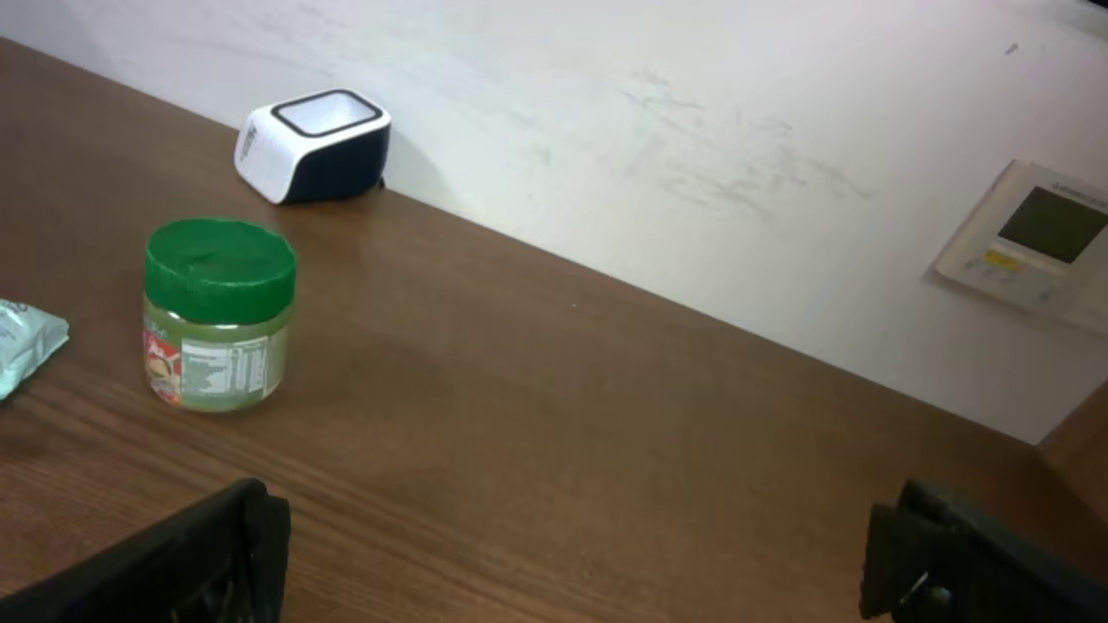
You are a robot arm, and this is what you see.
If this photo were flipped vertically, which side would the green packet at pixel (32, 329) be on, left or right?
a: left
b: right
Answer: a
To guard the green packet at pixel (32, 329) against a sideways collision with the jar, on which side of the green packet at pixel (32, 329) should a bumper go, right or left?
a: right
b: left
Answer: a
If a marble started at the jar and rolled straight toward the right edge of the photo, would it cross the photo's centre line?
a: yes
b: no
Answer: a
